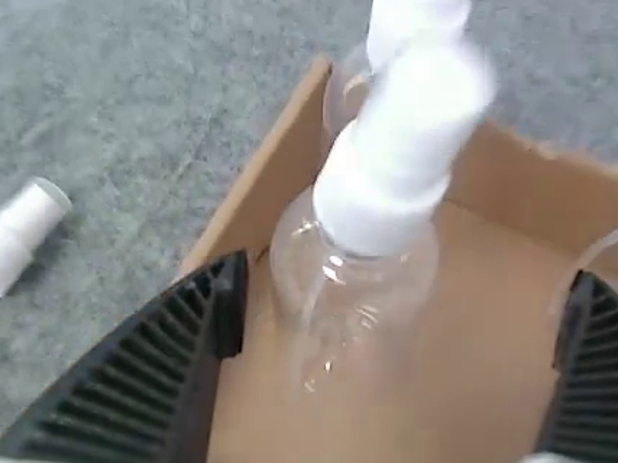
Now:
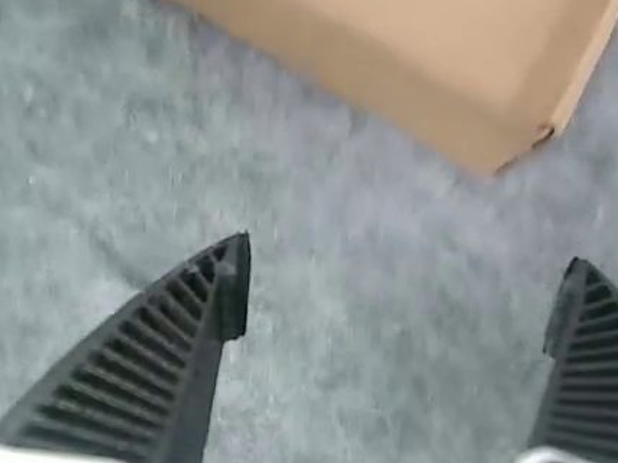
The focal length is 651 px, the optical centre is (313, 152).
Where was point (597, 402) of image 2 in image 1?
on the gripper
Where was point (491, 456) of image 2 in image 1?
out of view
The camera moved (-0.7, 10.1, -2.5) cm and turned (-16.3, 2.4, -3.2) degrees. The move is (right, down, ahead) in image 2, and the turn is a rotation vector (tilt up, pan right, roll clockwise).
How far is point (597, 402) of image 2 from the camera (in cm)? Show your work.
In image 1: it moves with the camera, so can't triangulate
Estimated depth ~ 8.8 cm
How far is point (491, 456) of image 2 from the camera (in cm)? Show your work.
In image 1: out of view, so can't triangulate
Estimated depth ~ 20.9 cm
